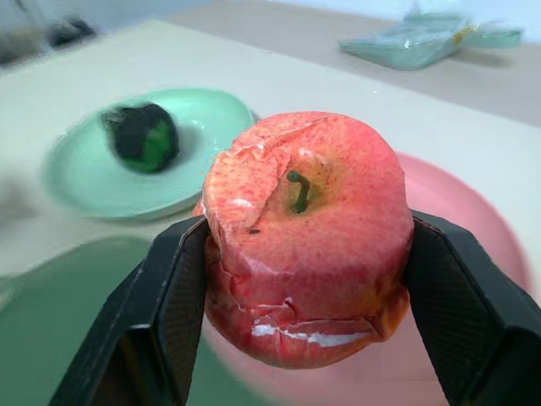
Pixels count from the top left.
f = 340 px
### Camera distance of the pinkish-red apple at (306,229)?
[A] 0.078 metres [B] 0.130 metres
A

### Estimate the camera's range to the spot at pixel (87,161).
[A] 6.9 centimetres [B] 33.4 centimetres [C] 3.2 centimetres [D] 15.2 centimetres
B

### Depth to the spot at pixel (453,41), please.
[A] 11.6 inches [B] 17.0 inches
B

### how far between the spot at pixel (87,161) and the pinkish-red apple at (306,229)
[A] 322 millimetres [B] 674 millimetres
A

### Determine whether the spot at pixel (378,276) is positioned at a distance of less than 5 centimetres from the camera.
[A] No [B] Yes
A

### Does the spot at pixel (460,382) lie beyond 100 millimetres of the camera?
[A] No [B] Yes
A

